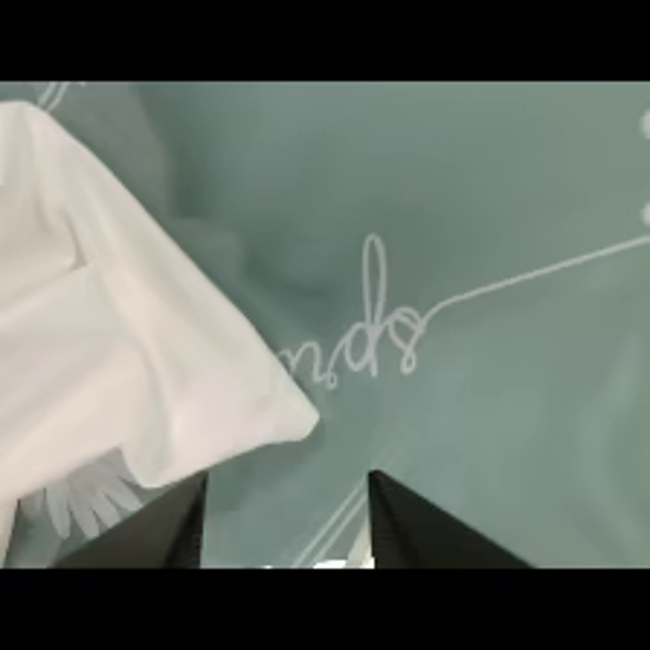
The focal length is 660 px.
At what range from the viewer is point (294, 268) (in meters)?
0.234

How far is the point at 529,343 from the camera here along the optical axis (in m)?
0.205

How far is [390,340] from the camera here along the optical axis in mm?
227

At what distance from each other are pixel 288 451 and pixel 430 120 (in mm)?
134

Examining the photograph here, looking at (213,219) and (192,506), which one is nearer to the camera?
(192,506)

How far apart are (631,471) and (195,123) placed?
0.179m

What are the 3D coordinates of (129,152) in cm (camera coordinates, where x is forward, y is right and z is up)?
(24.8, -5.7, 7.8)

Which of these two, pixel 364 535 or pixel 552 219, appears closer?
pixel 552 219

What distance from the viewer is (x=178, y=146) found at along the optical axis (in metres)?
0.234

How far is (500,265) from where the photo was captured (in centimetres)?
19.9

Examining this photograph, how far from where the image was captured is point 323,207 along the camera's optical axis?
0.221 meters

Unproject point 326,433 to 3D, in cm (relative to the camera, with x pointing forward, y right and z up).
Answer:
(25.2, 1.7, -2.8)

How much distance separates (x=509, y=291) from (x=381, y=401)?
2.35 inches

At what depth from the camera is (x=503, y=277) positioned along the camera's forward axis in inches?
7.93

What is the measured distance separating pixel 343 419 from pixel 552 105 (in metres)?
0.123

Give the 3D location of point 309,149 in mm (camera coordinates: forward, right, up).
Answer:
(212, 9, 68)

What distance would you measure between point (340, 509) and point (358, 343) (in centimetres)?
7.0

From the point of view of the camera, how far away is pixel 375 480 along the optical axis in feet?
0.615

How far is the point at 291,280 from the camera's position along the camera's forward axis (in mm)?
236
